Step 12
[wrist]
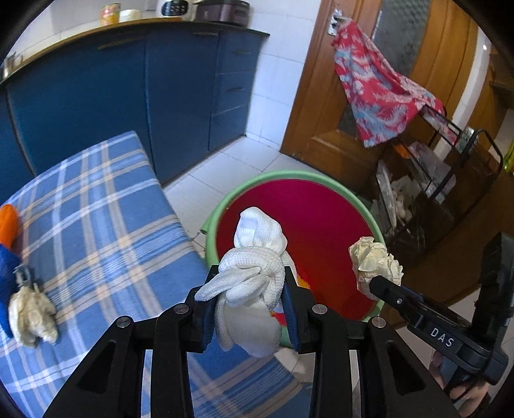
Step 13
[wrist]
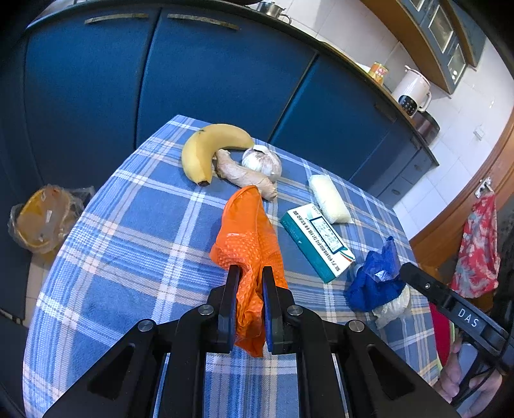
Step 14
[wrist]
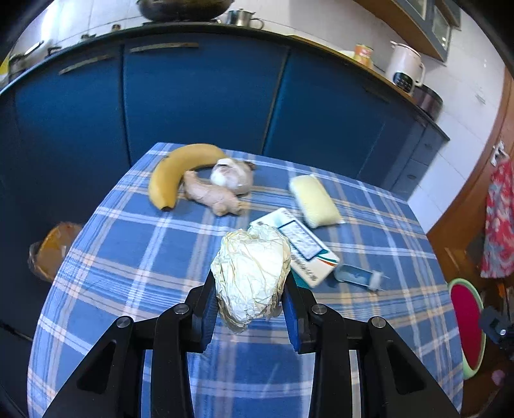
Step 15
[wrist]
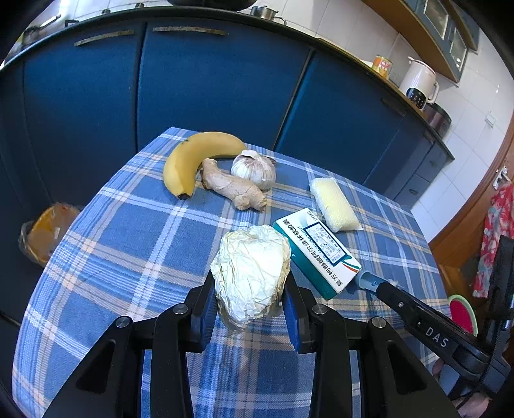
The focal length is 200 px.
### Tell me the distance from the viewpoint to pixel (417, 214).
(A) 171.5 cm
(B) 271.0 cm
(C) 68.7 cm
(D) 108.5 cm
D

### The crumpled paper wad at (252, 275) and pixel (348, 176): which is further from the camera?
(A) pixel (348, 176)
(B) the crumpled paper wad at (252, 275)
A

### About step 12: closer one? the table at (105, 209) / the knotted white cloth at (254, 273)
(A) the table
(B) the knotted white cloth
B

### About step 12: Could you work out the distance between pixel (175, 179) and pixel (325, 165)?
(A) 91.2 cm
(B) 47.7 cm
A

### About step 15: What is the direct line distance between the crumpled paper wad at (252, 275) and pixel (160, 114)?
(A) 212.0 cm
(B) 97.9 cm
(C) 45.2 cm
C

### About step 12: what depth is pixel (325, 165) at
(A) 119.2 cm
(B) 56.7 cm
A

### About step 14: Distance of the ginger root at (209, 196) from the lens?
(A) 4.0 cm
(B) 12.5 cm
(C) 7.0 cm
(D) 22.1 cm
D

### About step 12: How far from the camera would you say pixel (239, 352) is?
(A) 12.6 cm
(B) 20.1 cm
A

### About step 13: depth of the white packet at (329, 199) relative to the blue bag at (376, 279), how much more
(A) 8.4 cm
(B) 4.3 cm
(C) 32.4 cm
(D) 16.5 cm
A

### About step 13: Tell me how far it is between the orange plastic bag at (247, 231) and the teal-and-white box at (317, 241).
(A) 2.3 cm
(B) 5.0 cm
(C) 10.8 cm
C

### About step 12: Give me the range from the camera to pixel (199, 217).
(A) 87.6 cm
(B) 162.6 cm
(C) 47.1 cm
A

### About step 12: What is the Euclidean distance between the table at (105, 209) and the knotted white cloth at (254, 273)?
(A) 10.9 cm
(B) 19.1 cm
B

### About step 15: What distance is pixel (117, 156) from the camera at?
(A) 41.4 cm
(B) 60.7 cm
A

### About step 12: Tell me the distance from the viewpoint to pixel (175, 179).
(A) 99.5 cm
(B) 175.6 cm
A

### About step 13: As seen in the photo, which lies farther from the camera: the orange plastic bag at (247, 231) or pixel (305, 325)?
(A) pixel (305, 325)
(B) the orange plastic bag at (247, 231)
B

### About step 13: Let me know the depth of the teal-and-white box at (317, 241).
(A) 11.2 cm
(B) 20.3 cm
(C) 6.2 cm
B

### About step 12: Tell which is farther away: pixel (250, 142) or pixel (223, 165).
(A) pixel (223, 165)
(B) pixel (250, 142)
B

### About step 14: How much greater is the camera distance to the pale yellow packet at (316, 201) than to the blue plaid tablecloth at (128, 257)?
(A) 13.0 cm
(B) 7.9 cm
B

